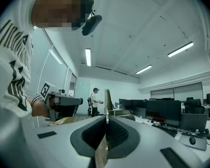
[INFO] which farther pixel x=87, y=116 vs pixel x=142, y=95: pixel x=142, y=95
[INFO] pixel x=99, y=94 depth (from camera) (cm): 373
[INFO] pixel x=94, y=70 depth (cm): 418
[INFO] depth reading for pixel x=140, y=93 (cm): 446
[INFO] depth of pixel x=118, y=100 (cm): 387
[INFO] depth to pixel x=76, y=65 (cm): 302
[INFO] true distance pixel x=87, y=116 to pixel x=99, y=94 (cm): 159
